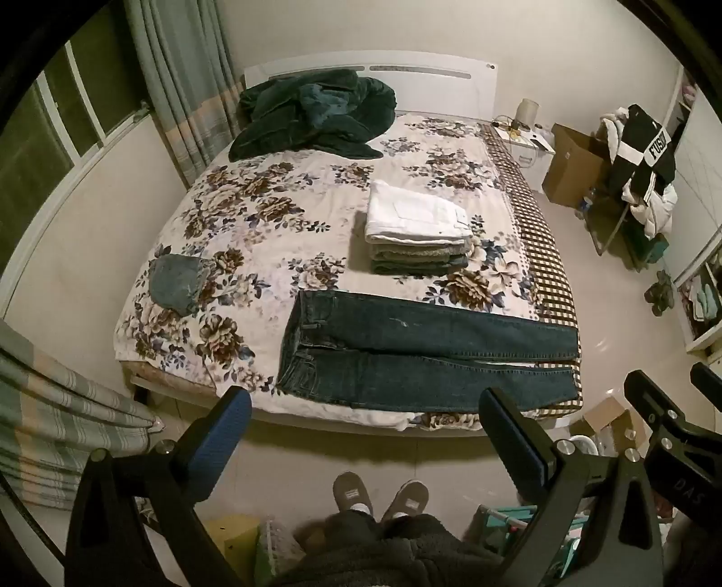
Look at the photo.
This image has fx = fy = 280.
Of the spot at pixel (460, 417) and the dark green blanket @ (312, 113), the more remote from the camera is the dark green blanket @ (312, 113).
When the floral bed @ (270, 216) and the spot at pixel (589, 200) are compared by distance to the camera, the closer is the floral bed @ (270, 216).
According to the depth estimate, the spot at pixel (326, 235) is 94 cm from the camera.
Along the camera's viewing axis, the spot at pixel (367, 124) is 132 cm out.
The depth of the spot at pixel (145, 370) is 78 cm.
